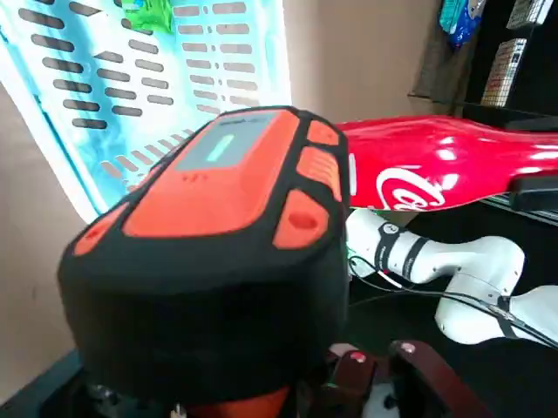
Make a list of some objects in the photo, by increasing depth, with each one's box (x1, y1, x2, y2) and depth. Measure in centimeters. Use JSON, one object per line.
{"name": "light blue plastic basket", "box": [0, 0, 290, 222], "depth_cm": 40.4}
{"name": "blue snack bag", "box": [448, 0, 486, 48], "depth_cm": 89.2}

